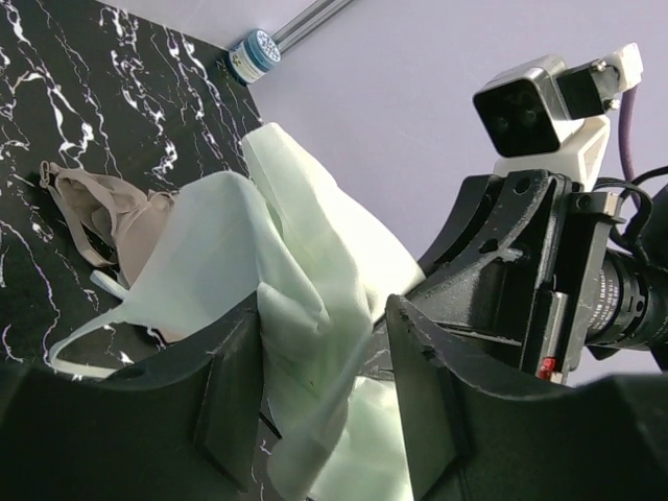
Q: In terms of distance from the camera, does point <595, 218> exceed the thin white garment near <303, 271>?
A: yes
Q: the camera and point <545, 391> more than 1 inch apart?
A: yes
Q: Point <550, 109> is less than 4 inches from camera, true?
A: no
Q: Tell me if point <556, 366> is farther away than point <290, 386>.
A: yes
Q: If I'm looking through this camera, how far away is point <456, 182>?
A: 26.7 inches
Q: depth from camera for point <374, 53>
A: 27.1 inches
